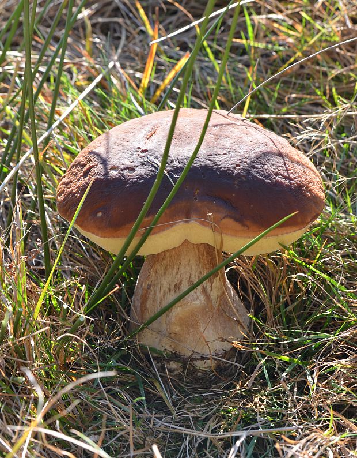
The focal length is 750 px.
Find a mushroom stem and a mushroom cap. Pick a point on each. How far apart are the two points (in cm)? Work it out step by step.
Mushroom stem: pixel (194, 310), depth ≈ 44.4 cm
Mushroom cap: pixel (209, 191), depth ≈ 38.9 cm
Gap in the image plane ≈ 6.7 cm
Depth gap = 44.4 - 38.9 = 5.5 cm
Distance = √(gap in the image plane² + depth gap²) = √(6.7² + 5.5²) = 8.7 cm
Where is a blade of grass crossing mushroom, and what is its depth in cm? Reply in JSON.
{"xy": [207, 277], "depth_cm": 39.1}
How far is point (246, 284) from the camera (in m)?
0.498
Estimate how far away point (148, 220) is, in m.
0.385
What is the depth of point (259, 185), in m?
0.393
